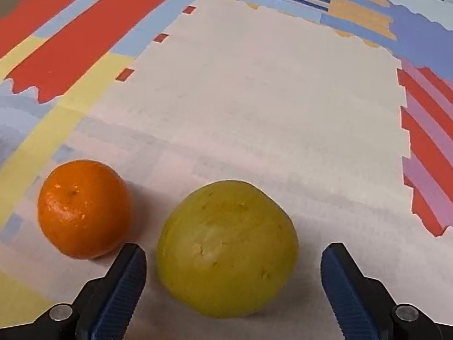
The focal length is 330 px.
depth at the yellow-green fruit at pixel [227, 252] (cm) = 9.4
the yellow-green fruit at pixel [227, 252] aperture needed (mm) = 44
